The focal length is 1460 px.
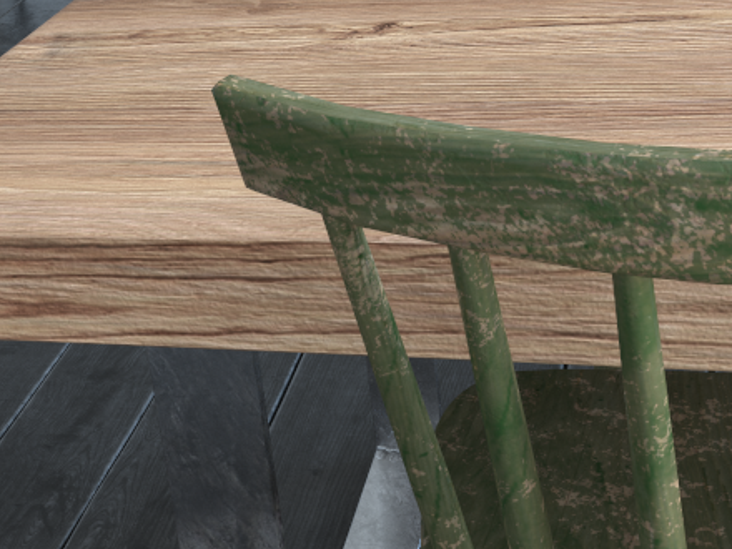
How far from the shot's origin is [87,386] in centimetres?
202

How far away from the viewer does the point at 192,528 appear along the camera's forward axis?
1.14 metres

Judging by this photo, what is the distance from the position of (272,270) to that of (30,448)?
1.26 m

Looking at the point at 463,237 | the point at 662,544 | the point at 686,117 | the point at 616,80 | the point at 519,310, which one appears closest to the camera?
the point at 463,237

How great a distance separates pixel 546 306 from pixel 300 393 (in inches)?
50.5

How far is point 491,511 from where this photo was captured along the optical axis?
98 centimetres

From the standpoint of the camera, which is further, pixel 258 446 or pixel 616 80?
pixel 258 446

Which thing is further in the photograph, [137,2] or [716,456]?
[137,2]

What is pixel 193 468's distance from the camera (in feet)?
3.66

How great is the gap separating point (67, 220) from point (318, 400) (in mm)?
1211

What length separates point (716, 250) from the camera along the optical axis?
1.75 feet

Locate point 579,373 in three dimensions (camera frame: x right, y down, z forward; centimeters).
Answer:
(15, 7, 111)

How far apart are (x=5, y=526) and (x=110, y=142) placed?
1017mm

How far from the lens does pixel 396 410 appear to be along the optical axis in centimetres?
67

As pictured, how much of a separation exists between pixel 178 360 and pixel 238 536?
15cm

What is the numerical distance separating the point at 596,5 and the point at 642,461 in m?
0.47

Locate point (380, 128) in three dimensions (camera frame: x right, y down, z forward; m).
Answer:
(0.01, -0.05, 0.56)

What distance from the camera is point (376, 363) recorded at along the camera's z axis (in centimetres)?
66

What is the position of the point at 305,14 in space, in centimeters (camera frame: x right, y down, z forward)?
(-4, -19, 105)

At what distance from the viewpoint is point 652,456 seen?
60 cm

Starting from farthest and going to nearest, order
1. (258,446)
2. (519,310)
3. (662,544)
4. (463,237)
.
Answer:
(258,446)
(519,310)
(662,544)
(463,237)

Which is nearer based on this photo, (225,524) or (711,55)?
(711,55)

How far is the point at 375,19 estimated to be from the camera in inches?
40.2
